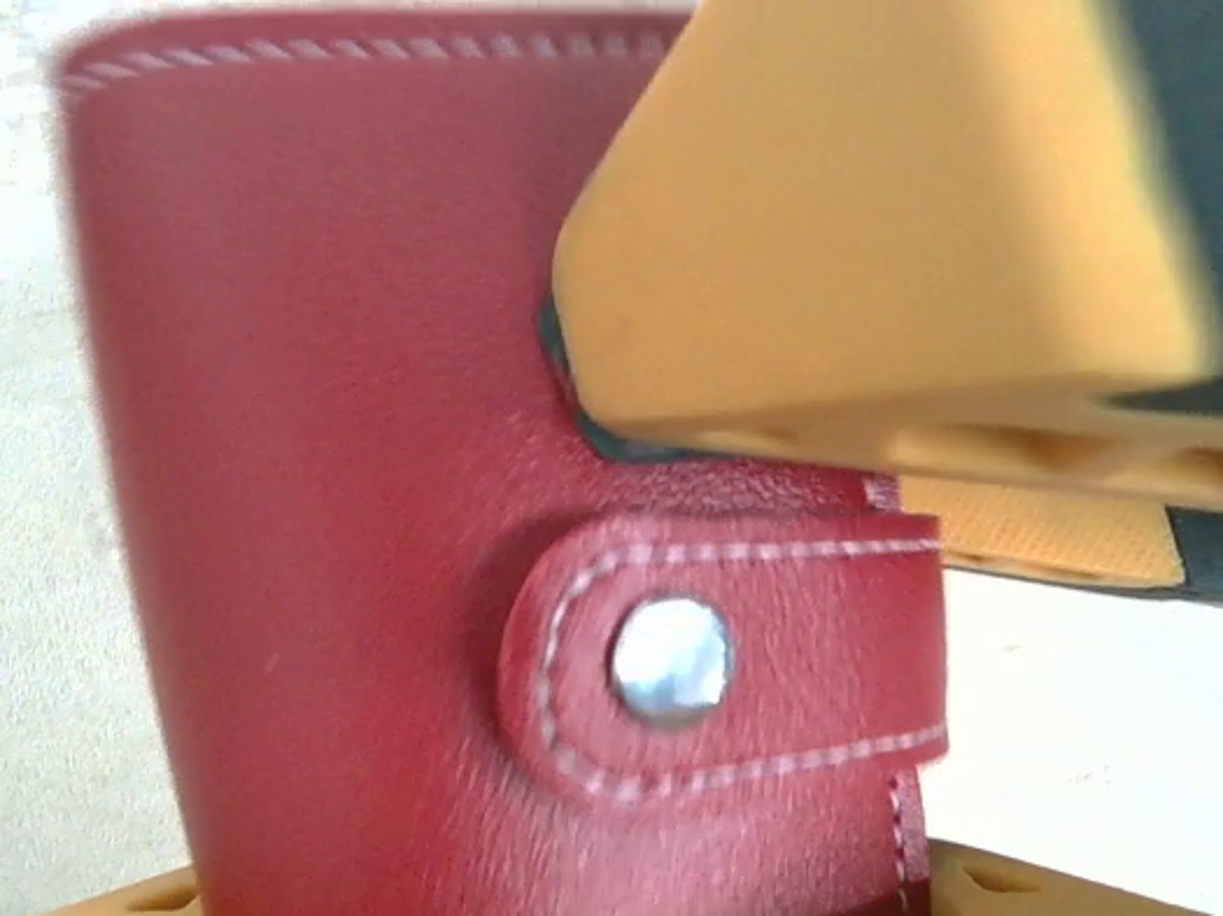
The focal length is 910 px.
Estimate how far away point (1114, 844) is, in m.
0.272
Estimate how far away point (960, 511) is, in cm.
11.1
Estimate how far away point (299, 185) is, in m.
0.067
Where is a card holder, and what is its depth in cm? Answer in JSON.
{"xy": [369, 467], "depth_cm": 6.7}
